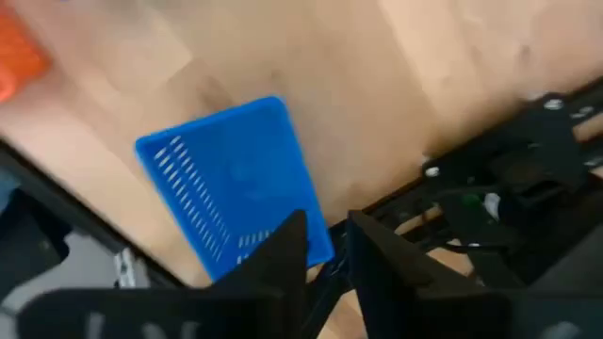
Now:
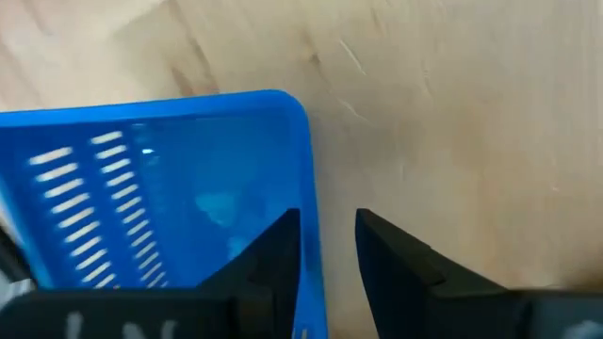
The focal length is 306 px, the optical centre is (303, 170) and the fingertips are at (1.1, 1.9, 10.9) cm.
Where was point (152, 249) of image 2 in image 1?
[212, 204]
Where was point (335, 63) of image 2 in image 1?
[288, 72]
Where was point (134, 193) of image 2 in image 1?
[197, 174]
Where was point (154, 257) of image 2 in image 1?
[214, 209]
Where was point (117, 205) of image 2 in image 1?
[193, 182]
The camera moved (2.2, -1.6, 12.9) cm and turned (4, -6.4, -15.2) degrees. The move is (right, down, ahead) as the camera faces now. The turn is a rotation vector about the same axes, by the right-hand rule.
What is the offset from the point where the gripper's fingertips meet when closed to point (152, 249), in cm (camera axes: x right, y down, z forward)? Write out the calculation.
Match in image 1: (212, 204)
Lens distortion: small
With the camera's turn undone = (212, 204) rotated by (-4, 6.4, 15.2) degrees = (239, 204)
Disparity in x = 239 - 152 = 87 px
Pixels from centre = 239 - 303 = -64 px
Depth = (focal length * move right - pixels from centre * move ahead) / disparity = (306 * 2.2 - (-64) * 12.9) / 87 = (673.2 - (-825.6)) / 87 = 1498.8 / 87 = 17.2 cm
Right of the camera = (x - centre x) * depth / focal length = (152 - 303) * 17.2 / 306 = -8.5 cm
Down from the camera = (y - centre y) * depth / focal length = (249 - 170) * 17.2 / 306 = 4.4 cm
Offset = (right, down, depth) - fingertips = (-8.5, 4.4, 17.2) - (1.1, 1.9, 10.9) = (-9.6, 2.5, 6.3) cm
Would closing now pinch that exact spot? no
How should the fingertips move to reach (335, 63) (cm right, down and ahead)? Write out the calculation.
Match in image 1: (288, 72)
Lens distortion: small
With the camera's turn undone = (288, 72) rotated by (-4, 6.4, 15.2) degrees = (345, 98)
Disparity in y = 98 - 63 = 35 px
Pixels from centre = 98 - 170 = -72 px
Depth = (focal length * move down - pixels from centre * move ahead) / disparity = (306 * (-1.6) - (-72) * 12.9) / 35 = (-489.6 - (-928.8)) / 35 = 439.2 / 35 = 12.5 cm
Right of the camera = (x - centre x) * depth / focal length = (335 - 303) * 12.5 / 306 = 1.3 cm
Down from the camera = (y - centre y) * depth / focal length = (63 - 170) * 12.5 / 306 = -4.4 cm
Offset = (right, down, depth) - fingertips = (1.3, -4.4, 12.5) - (1.1, 1.9, 10.9) = (0.2, -6.3, 1.6) cm
Would closing now pinch that exact spot? no
